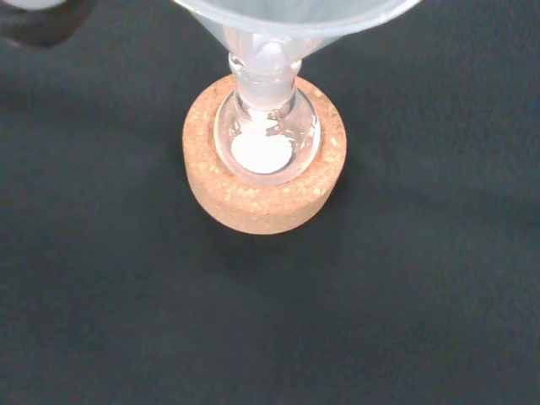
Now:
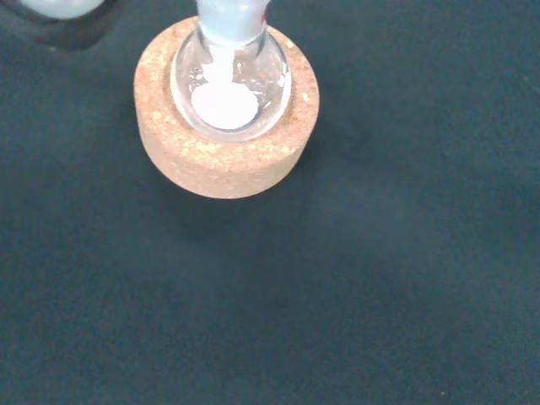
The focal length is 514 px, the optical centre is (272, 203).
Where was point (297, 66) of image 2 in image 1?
[325, 113]
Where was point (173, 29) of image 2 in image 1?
[214, 87]
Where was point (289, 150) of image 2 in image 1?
[320, 192]
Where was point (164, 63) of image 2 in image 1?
[207, 118]
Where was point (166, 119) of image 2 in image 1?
[211, 169]
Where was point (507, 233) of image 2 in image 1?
[530, 257]
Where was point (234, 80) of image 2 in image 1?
[269, 134]
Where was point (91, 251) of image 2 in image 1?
[149, 286]
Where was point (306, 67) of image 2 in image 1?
[334, 114]
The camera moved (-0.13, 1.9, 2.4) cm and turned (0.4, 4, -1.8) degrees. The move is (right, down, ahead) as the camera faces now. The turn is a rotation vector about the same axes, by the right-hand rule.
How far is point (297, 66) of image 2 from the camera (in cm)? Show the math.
Match in image 1: (325, 113)
Lens distortion: small
Corrected for the turn = (325, 113) rotated by (-0.4, -4, 1.8) degrees = (292, 118)
Shift in y = 118 - 66 = 52 px
Pixels from centre = 118 - 203 = -85 px
Depth = (focal length · move down - pixels from centre · move ahead) / shift = (514 · 1.9 - (-85) · 2.4) / 52 = (976.6 - (-204)) / 52 = 1180.6 / 52 = 22.7 cm
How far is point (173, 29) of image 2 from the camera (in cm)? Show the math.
Match in image 1: (214, 87)
Lens distortion: small
Corrected for the turn = (214, 87) rotated by (-0.4, -4, 1.8) degrees = (181, 87)
Shift in y = 87 - 29 = 58 px
Pixels from centre = 87 - 203 = -116 px
Depth = (focal length · move down - pixels from centre · move ahead) / shift = (514 · 1.9 - (-116) · 2.4) / 58 = (976.6 - (-278.4)) / 58 = 1255 / 58 = 21.6 cm
